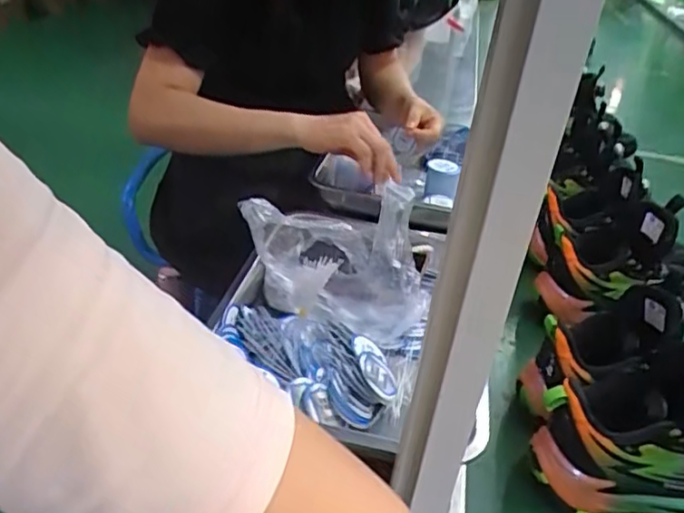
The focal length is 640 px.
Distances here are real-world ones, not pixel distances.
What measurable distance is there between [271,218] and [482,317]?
239 millimetres

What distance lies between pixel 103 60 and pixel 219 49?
156 mm

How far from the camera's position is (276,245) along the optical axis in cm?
70.3

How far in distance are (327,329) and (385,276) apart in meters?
0.077

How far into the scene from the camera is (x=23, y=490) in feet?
0.636

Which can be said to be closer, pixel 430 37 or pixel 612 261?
pixel 612 261

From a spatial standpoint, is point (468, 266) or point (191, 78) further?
point (191, 78)

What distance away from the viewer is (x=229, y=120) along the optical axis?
2.862 ft

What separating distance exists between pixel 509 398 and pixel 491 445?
0.064 metres

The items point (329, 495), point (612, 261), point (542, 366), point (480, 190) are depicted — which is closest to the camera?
point (329, 495)

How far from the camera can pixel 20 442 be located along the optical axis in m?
0.187

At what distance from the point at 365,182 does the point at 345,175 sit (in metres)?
0.033

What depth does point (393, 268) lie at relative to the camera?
2.000 feet

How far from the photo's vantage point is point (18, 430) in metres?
0.186

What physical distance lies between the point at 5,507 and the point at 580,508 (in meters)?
0.471

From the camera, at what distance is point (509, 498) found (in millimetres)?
558

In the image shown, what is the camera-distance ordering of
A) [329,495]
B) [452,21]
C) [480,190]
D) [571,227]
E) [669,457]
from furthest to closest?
[452,21]
[571,227]
[669,457]
[480,190]
[329,495]

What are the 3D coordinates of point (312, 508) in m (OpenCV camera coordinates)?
(-0.011, 0.090, 0.229)

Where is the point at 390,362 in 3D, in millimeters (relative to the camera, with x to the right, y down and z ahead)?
(48, 105, 630)

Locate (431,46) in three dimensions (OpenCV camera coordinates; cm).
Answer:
(29.1, -68.4, 207.8)

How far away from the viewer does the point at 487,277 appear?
432 mm

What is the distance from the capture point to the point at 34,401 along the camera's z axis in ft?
0.609

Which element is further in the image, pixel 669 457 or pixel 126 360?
pixel 669 457
